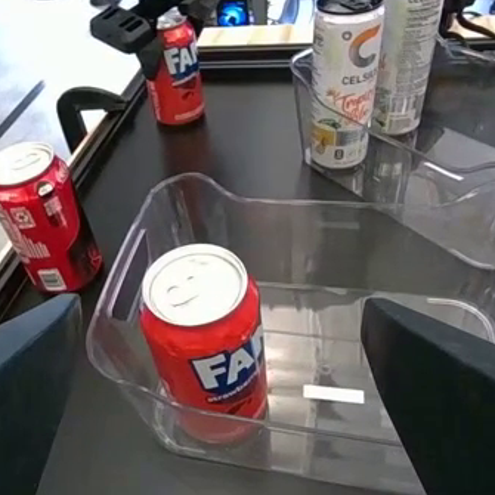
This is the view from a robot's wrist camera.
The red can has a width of 5.9 centimetres.
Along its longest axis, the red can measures 9.1 centimetres.
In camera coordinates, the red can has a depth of 22.7 centimetres.
